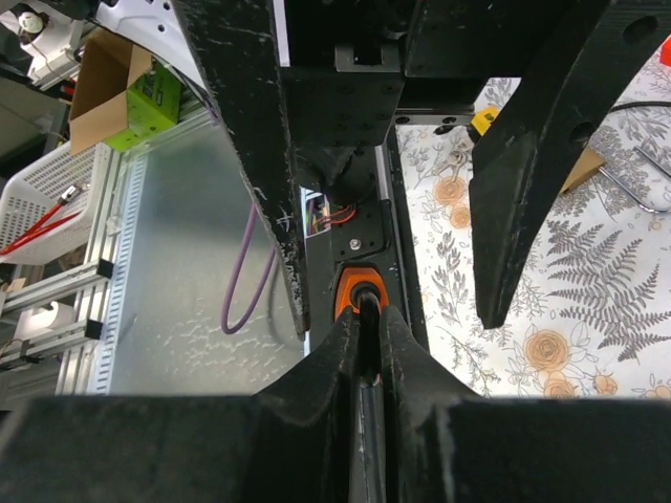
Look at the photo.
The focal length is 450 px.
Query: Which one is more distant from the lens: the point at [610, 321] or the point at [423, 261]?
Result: point at [423, 261]
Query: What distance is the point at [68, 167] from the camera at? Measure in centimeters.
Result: 118.0
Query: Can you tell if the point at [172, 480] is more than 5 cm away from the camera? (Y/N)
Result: N
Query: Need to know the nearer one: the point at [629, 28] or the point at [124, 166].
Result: point at [629, 28]
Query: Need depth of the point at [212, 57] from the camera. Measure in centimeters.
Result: 10.7
